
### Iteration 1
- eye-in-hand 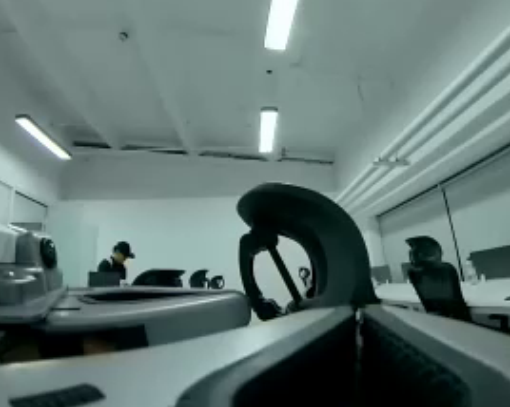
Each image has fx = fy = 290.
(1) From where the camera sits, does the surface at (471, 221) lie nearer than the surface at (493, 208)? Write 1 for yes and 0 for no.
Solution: 0
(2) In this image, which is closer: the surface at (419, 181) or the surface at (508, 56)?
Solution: surface at (508, 56)

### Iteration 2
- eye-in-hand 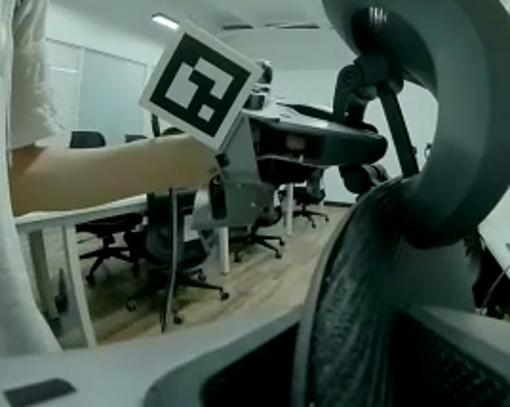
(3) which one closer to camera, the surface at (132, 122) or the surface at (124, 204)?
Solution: surface at (124, 204)
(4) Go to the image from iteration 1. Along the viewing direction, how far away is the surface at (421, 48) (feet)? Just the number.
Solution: 7.4
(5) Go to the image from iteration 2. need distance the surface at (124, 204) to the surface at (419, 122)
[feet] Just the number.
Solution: 12.8
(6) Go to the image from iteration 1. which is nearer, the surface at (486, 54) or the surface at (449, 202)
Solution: surface at (486, 54)
